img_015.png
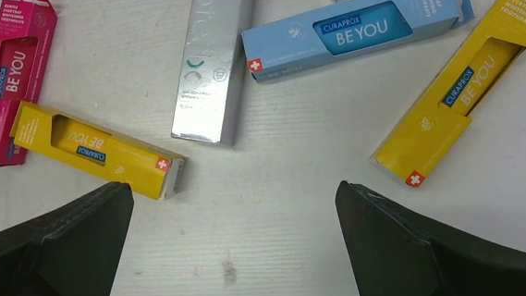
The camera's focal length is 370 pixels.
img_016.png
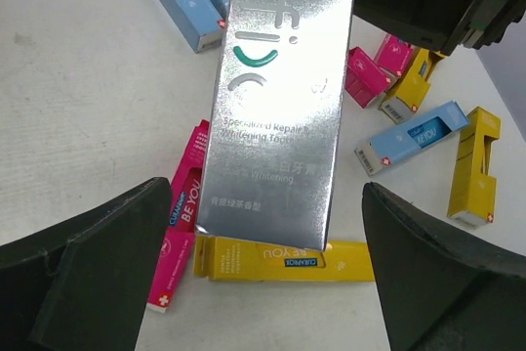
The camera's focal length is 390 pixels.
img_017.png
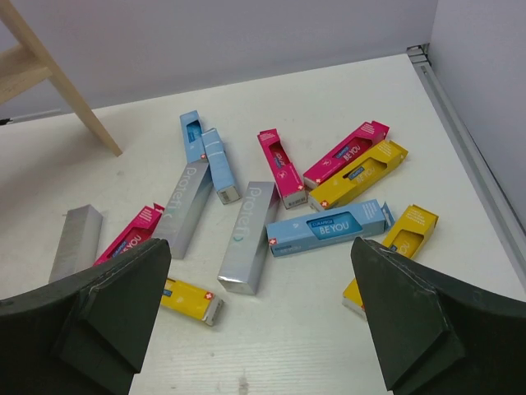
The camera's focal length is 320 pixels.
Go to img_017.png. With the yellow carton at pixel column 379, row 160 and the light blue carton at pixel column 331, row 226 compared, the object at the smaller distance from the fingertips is the light blue carton.
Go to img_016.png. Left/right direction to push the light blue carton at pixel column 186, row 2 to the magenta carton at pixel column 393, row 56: right.
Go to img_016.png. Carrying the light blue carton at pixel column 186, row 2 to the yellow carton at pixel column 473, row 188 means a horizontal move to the right in the frame.
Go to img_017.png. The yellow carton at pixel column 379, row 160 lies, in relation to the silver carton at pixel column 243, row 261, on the right side of it in the image.
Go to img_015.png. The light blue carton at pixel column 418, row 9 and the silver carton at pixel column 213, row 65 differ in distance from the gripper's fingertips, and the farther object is the light blue carton.
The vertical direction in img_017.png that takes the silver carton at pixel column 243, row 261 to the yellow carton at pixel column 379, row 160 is up.
